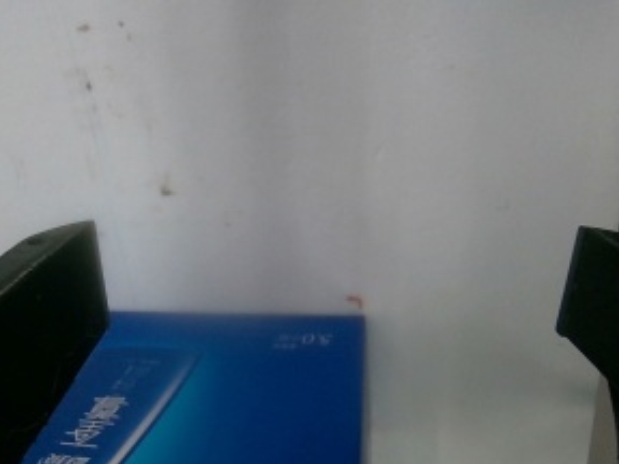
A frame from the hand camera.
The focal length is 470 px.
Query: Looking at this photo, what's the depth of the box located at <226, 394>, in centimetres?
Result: 23.3 centimeters.
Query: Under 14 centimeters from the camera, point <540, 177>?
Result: No.
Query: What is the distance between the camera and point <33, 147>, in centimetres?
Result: 28.5 centimeters.
